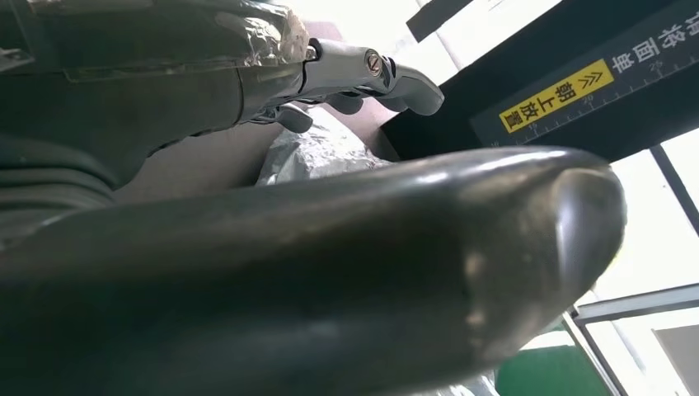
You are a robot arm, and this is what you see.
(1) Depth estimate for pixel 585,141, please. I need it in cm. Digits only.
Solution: 33.3
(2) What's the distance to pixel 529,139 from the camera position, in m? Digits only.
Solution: 0.352
